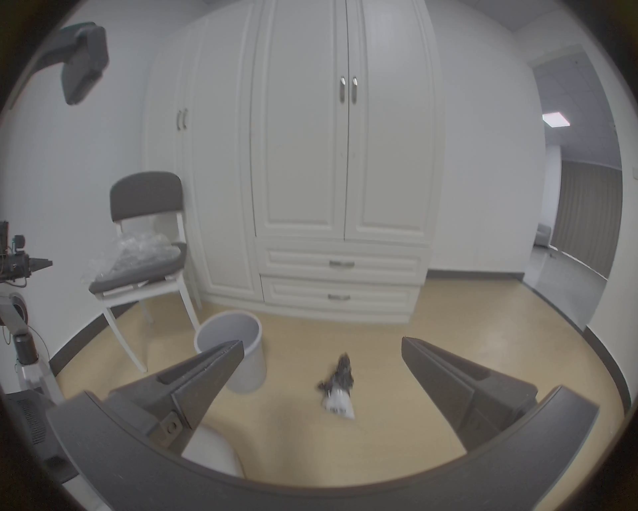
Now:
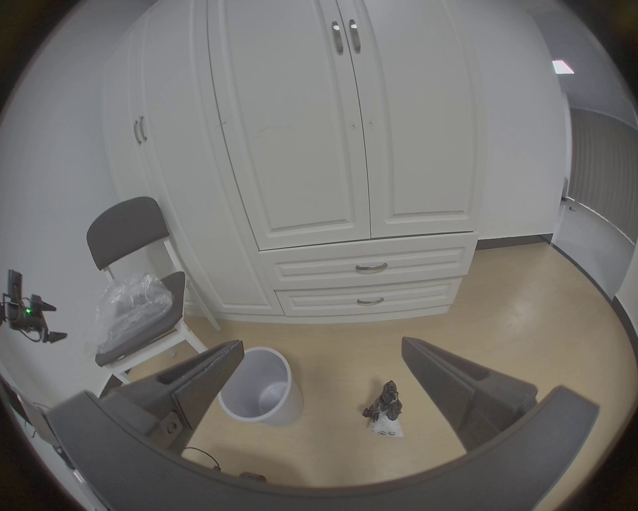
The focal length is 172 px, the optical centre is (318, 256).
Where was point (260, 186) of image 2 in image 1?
[268, 186]
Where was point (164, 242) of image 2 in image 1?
[177, 214]
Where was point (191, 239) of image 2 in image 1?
[201, 218]
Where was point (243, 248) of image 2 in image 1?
[243, 233]
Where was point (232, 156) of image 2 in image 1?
[253, 160]
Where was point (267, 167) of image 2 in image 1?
[277, 173]
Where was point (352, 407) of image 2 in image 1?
[310, 386]
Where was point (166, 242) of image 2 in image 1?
[179, 215]
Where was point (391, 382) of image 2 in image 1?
[345, 355]
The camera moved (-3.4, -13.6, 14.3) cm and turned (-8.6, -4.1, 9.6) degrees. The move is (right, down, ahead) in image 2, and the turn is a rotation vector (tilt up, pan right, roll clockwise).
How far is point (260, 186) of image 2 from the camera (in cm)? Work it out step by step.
Same point in image 1: (268, 186)
Lens distortion: small
Without the rotation = (268, 186) rotated by (8.6, 4.1, -9.6) degrees = (264, 165)
Parallax in y = 165 - 186 = -21 px
Pixels from centre = 165 - 256 = -91 px
Depth = (focal length × move down - pixels from centre × move ahead) / parallax = (172 × (-13.6) - (-91) × 14.3) / (-21) = (-2339.2 - (-1301.3)) / (-21) = -1037.9 / (-21) = 49.4 cm
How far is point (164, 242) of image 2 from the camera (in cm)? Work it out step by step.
Same point in image 1: (177, 214)
Lens distortion: too large to triangulate
Depth ≈ 58.2 cm
